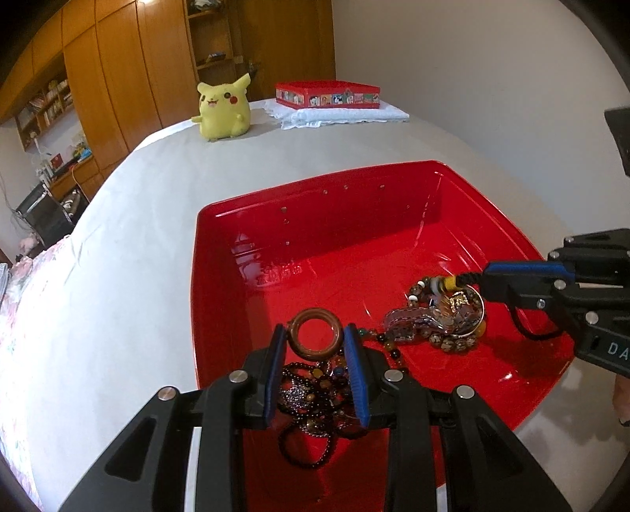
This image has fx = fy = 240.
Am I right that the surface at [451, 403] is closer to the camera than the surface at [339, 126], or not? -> yes
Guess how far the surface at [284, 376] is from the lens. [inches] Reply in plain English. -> The surface at [284, 376] sits 6 inches from the camera.
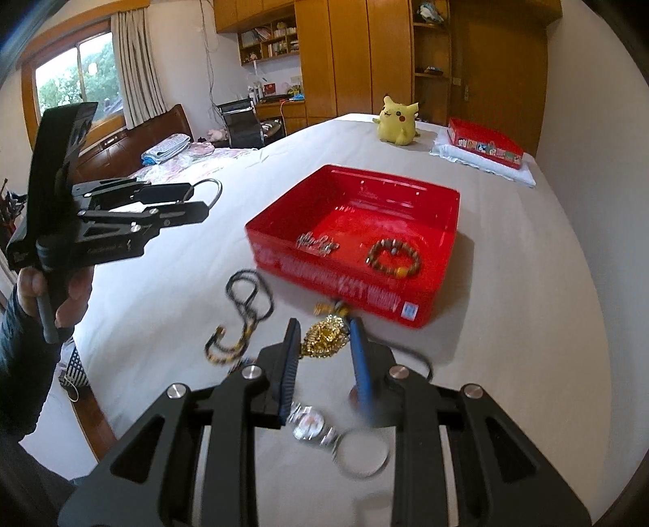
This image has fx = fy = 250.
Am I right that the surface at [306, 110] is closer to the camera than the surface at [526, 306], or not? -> no
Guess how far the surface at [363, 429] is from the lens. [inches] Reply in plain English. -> The surface at [363, 429] sits 7 inches from the camera.
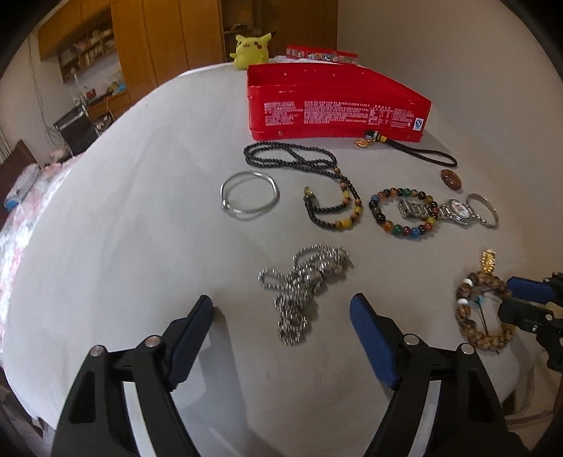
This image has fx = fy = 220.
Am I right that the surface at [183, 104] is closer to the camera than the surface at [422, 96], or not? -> no
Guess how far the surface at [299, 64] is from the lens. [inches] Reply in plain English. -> The surface at [299, 64] sits 13 inches from the camera.
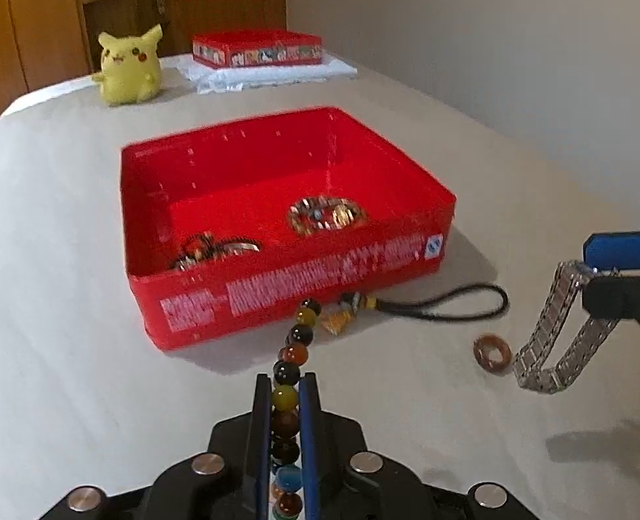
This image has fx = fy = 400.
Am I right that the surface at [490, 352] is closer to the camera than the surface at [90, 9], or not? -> yes
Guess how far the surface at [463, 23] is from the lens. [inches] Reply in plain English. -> The surface at [463, 23] sits 47 inches from the camera.
